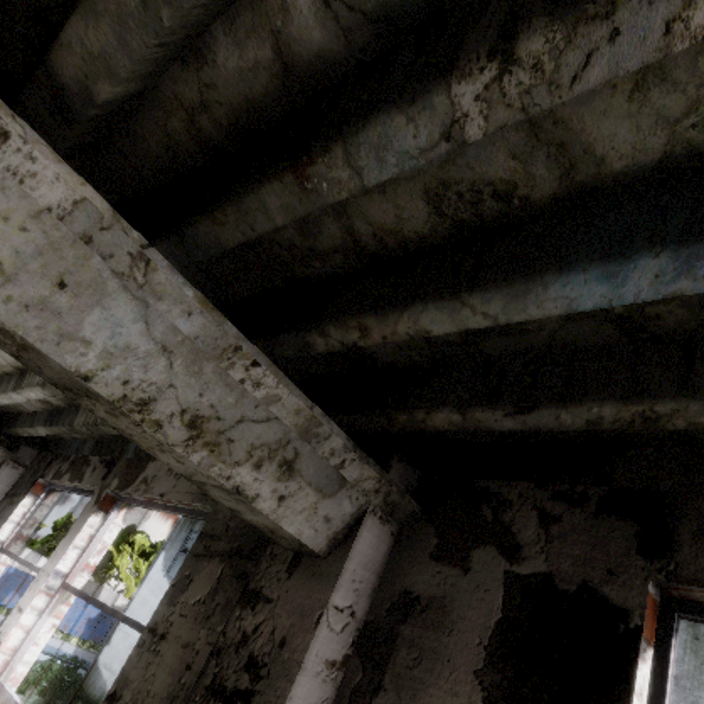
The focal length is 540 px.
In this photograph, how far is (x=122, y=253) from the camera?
5.28ft

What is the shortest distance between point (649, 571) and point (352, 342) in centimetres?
123

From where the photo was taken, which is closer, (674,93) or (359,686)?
(674,93)

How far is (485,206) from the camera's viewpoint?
1.47 meters

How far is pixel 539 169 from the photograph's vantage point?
1.33 m

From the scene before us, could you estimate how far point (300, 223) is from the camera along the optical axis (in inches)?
71.0

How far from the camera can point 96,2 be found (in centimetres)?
127

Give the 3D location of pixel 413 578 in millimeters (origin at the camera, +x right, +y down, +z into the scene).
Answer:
(258, 956, 2198)

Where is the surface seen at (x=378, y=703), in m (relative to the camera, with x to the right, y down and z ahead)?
(0.10, 1.31, 1.92)

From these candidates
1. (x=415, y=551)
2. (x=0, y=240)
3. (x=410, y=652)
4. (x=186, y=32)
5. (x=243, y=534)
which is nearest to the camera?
(x=186, y=32)

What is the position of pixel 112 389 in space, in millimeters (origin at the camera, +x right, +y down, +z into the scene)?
(-752, 125, 1680)

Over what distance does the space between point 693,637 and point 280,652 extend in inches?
429

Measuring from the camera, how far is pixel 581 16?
916mm

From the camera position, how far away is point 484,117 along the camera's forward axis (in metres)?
1.11

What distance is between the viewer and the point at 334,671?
205 cm

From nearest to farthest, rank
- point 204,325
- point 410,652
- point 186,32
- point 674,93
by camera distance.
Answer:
point 674,93
point 186,32
point 204,325
point 410,652

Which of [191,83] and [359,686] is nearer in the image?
[191,83]

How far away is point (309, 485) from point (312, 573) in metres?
0.42

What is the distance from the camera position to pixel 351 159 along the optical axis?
4.32 feet

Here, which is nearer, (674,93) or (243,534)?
(674,93)

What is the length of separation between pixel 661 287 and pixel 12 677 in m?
5.04

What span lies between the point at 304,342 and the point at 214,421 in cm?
45

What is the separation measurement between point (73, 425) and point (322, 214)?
397 cm
